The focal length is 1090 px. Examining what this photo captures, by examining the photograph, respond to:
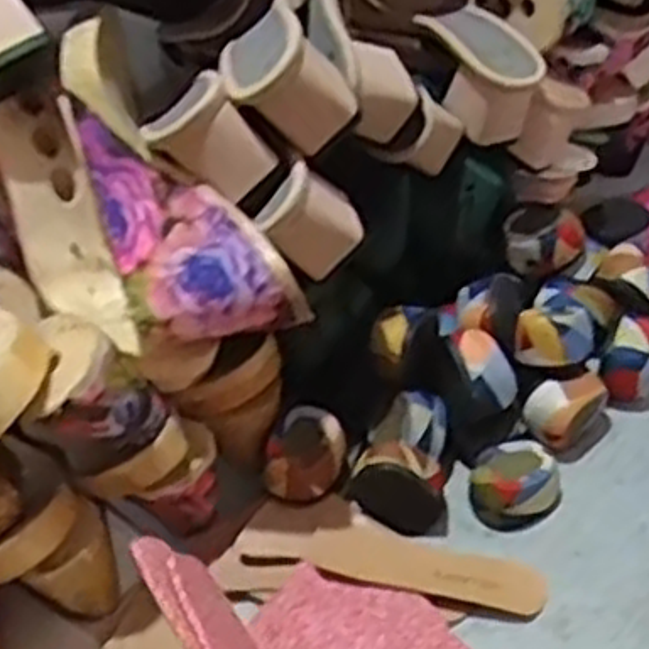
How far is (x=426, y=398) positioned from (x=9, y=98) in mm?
319

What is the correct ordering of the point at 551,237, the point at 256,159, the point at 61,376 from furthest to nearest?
1. the point at 551,237
2. the point at 256,159
3. the point at 61,376

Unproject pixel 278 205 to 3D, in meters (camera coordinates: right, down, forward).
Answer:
(-0.026, -0.069, 0.654)

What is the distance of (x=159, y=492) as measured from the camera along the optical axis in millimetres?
676

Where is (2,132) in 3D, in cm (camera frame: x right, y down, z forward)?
(-18.6, -11.1, 67.1)

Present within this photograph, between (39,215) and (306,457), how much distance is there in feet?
0.73

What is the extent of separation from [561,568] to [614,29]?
414 mm

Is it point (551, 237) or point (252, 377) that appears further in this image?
point (551, 237)

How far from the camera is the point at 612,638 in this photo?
64.4 centimetres

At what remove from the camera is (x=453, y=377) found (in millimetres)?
730

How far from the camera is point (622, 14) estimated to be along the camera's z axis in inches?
32.22

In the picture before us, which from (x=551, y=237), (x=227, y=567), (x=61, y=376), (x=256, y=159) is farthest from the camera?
(x=551, y=237)

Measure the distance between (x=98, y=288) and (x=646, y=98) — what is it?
0.51 metres

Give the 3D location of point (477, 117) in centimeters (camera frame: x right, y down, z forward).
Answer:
(10.9, -14.6, 77.8)

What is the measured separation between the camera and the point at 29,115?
677 mm

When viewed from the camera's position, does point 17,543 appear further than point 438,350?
No

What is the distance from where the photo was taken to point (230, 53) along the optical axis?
675mm

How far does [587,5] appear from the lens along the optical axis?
81.1 cm

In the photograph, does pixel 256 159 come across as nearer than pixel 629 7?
Yes

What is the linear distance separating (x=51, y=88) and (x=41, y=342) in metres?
0.16

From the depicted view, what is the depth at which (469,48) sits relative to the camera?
2.443 feet

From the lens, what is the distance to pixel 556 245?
0.81 metres

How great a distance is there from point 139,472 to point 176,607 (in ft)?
0.54
